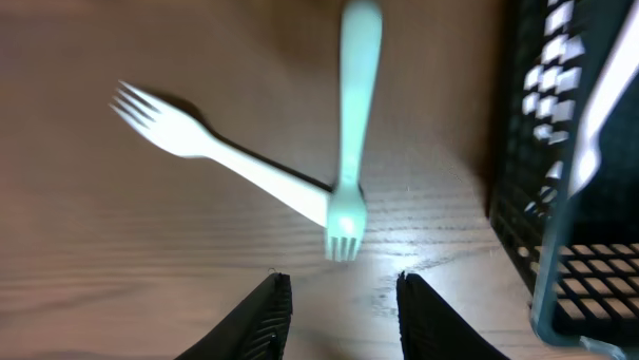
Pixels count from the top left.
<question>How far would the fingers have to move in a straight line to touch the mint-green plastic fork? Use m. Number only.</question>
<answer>0.15</answer>
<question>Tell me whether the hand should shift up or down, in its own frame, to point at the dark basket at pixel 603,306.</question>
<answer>down</answer>
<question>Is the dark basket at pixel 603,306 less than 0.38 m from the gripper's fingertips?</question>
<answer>yes</answer>
